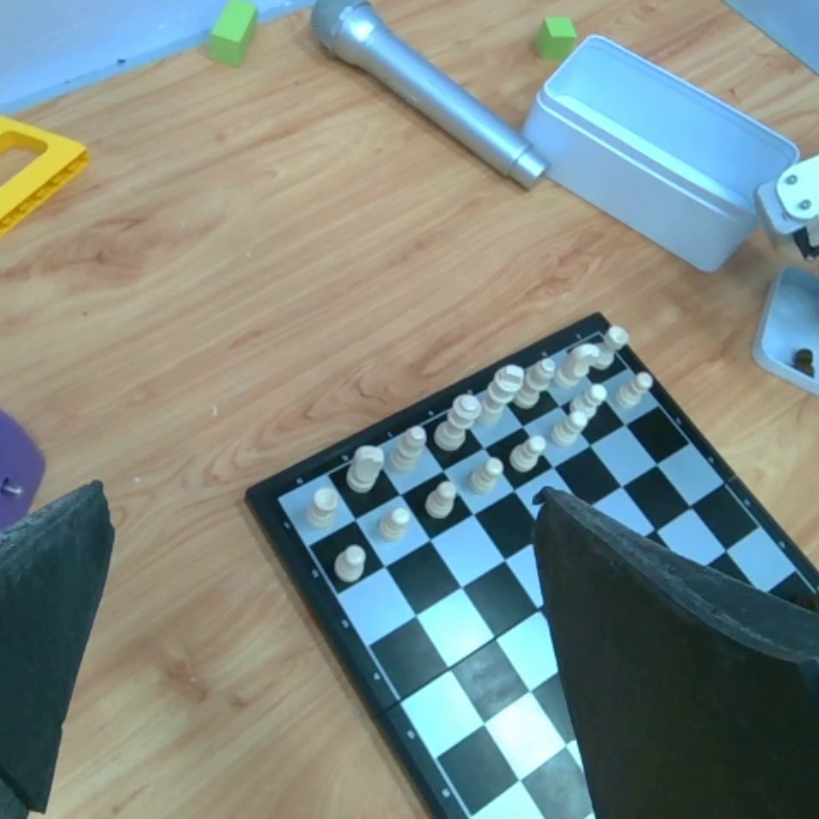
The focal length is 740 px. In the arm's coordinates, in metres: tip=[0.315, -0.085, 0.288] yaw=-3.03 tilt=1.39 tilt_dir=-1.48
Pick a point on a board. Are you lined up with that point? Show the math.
Board: pixel (434, 627)
Going straight down, the gripper lands at: (280, 698)
Offset right in the image ≈ 0.083 m
Offset up in the image ≈ 0.036 m
Image right, in the arm's axes = (cos(yaw), sin(yaw)) = (cos(-3.03), sin(-3.03)) = (-0.994, -0.111)
Image up, in the arm's axes = (-sin(yaw), cos(yaw)) = (0.111, -0.994)
Move = offset right × image right + offset up × image up = 0.083 × (-0.994, -0.111) + 0.036 × (0.111, -0.994) = (-0.079, -0.045) m
Target = tip + move = (0.315, -0.085) + (-0.079, -0.045) = (0.236, -0.130) m
Distance to move = √((-0.079)² + (-0.045)²) = 0.091 m
Lined up (within 0.02 m)? 0.091 ≥ 0.02, so no
